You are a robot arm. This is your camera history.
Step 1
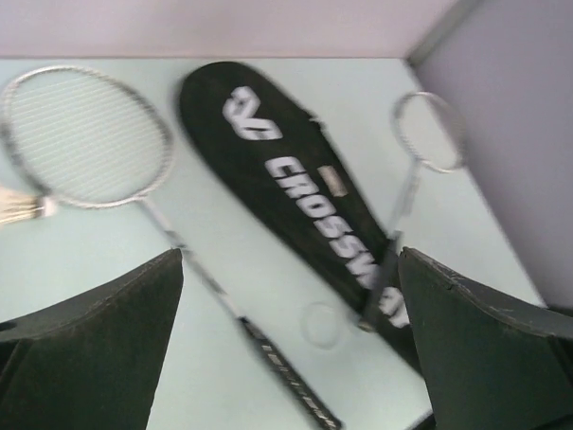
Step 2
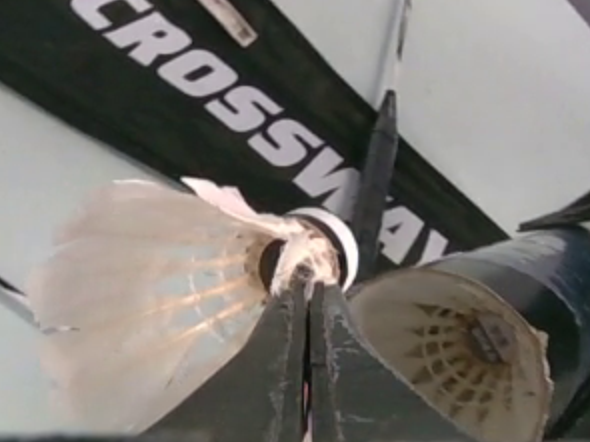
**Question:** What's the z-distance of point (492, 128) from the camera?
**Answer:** 72.1 centimetres.

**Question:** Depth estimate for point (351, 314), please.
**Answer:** 12.6 centimetres.

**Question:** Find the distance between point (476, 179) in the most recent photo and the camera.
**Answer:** 68.5 centimetres.

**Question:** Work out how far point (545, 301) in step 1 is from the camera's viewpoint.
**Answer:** 82.1 centimetres.

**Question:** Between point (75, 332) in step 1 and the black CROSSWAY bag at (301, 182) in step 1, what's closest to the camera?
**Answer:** Point (75, 332) in step 1.

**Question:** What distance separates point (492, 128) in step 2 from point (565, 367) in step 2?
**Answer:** 50.2 centimetres.

